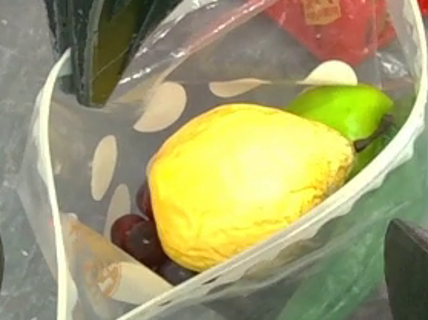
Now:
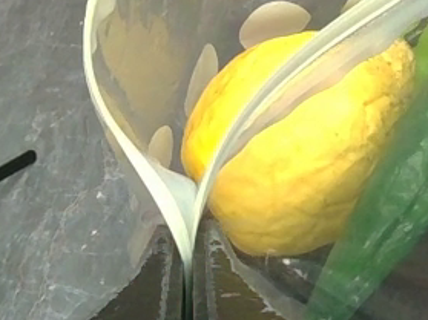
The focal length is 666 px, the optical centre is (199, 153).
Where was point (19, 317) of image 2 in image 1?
out of view
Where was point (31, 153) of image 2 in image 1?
out of view
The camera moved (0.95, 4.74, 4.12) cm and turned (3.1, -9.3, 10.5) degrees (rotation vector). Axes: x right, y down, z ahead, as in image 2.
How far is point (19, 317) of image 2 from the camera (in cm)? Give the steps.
Same point in image 1: out of view, so can't triangulate
Estimated depth ≈ 39.1 cm
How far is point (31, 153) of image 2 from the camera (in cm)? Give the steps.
Same point in image 1: out of view, so can't triangulate
Estimated depth ≈ 45.3 cm
